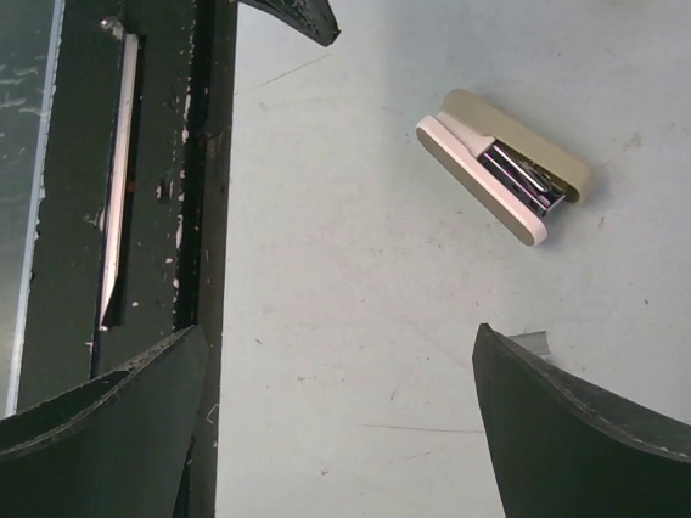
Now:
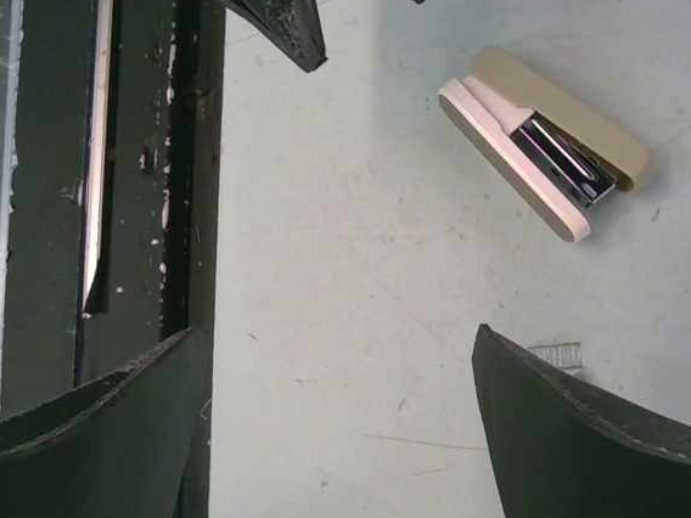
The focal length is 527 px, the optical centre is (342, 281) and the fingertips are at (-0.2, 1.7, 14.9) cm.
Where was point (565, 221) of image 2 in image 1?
[526, 226]
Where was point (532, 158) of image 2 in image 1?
[496, 176]
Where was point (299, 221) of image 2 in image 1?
[299, 239]
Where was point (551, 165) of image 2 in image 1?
[512, 182]
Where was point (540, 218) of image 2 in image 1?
[505, 227]
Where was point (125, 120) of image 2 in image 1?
[145, 158]
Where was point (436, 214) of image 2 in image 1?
[417, 228]
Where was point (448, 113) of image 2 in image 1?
[424, 144]
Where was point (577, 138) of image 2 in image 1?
[531, 158]
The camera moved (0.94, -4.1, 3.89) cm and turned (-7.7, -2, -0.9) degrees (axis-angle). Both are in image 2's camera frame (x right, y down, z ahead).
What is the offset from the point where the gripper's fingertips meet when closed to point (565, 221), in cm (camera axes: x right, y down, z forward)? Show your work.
Same point in image 1: (526, 226)
Lens distortion: small
Without the rotation = (526, 226) rotated by (7.7, 2, 0.9) degrees = (553, 155)
Shift in y = 155 - 221 = -66 px
Pixels from centre = 155 - 281 = -126 px
Depth = (focal length · move down - pixels from centre · move ahead) / shift = (527 · (-4.1) - (-126) · 3.89) / (-66) = (-2160.7 - (-490.14)) / (-66) = -1670.56 / (-66) = 25.3 cm
Right of the camera = (x - centre x) · depth / focal length = (565 - 342) · 25.3 / 527 = 10.7 cm
Down from the camera = (y - centre y) · depth / focal length = (221 - 281) · 25.3 / 527 = -2.9 cm
From the fingertips = (right, down, depth) - fingertips = (10.7, -2.9, 25.3) - (-0.2, 1.7, 14.9) = (10.9, -4.6, 10.4) cm
Between the fingers? no
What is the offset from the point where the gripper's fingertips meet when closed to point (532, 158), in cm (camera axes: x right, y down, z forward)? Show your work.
Same point in image 1: (496, 176)
Lens distortion: small
Without the rotation = (496, 176) rotated by (7.7, 2, 0.9) degrees = (525, 101)
Shift in y = 101 - 158 = -57 px
Pixels from centre = 101 - 281 = -180 px
Depth = (focal length · move down - pixels from centre · move ahead) / shift = (527 · (-4.1) - (-180) · 3.89) / (-57) = (-2160.7 - (-700.2)) / (-57) = -1460.5 / (-57) = 25.6 cm
Right of the camera = (x - centre x) · depth / focal length = (532 - 342) · 25.6 / 527 = 9.2 cm
Down from the camera = (y - centre y) · depth / focal length = (158 - 281) · 25.6 / 527 = -6.0 cm
From the fingertips = (right, down, depth) - fingertips = (9.2, -6.0, 25.6) - (-0.2, 1.7, 14.9) = (9.4, -7.7, 10.7) cm
Between the fingers? no
